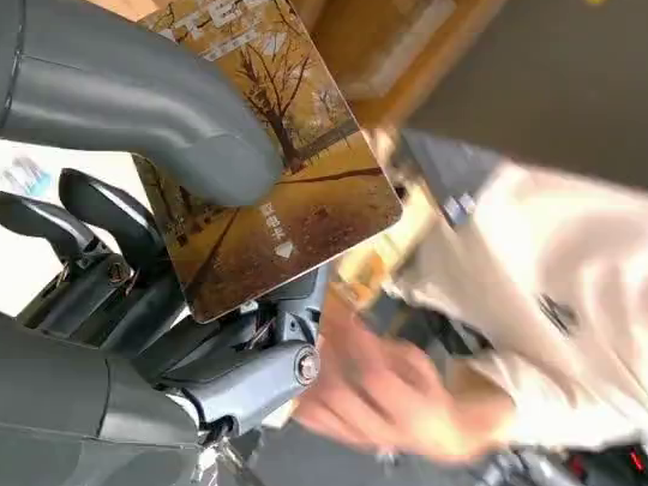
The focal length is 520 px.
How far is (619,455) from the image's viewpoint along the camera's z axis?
5.914 ft

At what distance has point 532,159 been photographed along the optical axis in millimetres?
381

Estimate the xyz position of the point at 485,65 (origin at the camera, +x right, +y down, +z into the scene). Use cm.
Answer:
(13.4, -15.0, 45.3)

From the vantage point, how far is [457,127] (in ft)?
1.431

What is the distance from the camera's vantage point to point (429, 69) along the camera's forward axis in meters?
0.265

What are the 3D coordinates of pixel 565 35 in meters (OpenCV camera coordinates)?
(0.185, -0.160, 0.419)

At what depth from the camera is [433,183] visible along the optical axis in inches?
23.10

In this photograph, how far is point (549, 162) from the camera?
371 millimetres

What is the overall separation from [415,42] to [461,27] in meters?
0.042

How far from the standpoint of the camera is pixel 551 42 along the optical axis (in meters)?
0.424

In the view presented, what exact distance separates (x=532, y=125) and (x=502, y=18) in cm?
13.4

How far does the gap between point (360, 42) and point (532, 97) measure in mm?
202

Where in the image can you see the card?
[322, 205]

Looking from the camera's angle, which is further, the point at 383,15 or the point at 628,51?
the point at 628,51

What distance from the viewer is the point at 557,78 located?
40.3cm

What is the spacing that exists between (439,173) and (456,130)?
0.489 ft
